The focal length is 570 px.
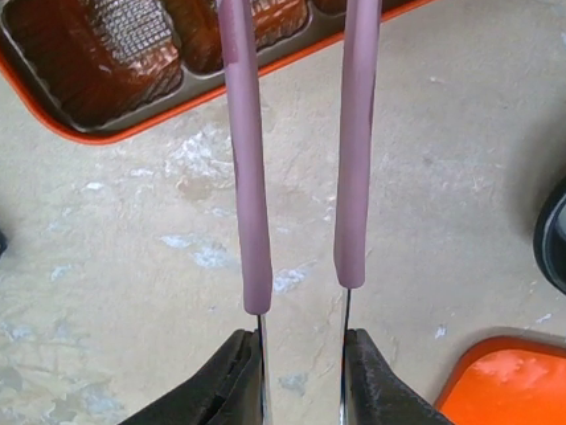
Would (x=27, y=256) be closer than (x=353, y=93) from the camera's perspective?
No

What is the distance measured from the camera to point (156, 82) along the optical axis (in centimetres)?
20.9

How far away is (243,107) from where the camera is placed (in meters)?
0.108

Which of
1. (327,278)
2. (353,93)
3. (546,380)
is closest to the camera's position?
(353,93)

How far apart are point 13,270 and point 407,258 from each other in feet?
0.621

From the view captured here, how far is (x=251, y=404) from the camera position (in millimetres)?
113

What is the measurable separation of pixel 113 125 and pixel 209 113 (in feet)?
0.192

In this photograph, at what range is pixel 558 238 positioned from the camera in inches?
9.99

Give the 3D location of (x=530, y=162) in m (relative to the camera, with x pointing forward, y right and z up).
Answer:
(0.243, 0.110, 0.022)

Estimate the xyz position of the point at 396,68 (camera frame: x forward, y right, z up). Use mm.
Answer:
(227, 46, 57)

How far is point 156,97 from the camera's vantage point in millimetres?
188

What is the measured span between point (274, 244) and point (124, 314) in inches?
3.44

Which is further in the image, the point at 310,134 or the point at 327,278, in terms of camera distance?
the point at 327,278

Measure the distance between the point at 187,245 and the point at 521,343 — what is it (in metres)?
0.180

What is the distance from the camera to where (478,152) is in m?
0.243

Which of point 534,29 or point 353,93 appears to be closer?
point 353,93

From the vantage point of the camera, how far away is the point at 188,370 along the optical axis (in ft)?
1.016

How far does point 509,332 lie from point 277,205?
0.143 meters

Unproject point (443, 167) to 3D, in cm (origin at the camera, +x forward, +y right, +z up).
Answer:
(24.7, 7.1, 2.0)

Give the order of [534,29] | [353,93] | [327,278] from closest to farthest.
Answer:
1. [353,93]
2. [534,29]
3. [327,278]

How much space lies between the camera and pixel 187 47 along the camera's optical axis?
0.187 metres

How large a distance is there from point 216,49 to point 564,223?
0.572 ft

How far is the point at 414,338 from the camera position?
294 millimetres
